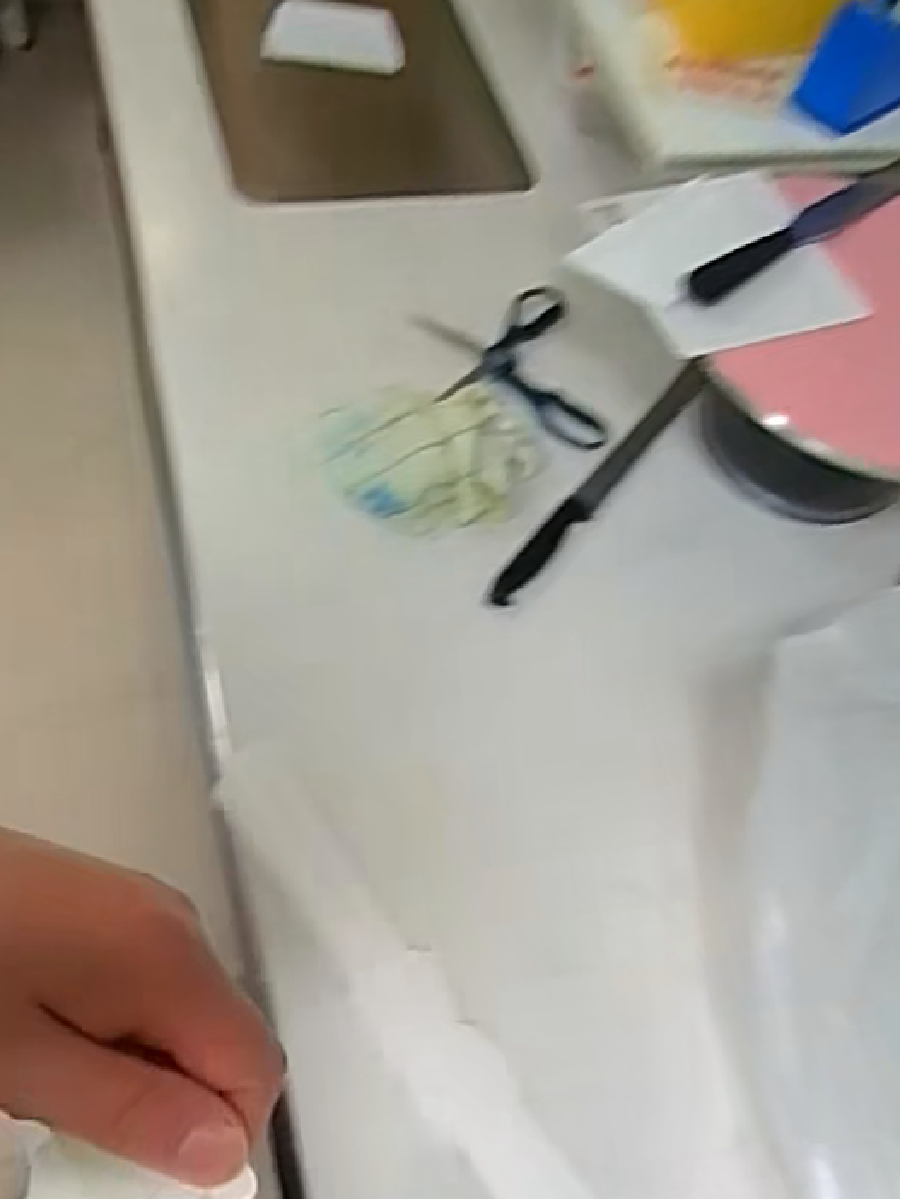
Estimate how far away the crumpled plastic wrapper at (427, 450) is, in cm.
82.4
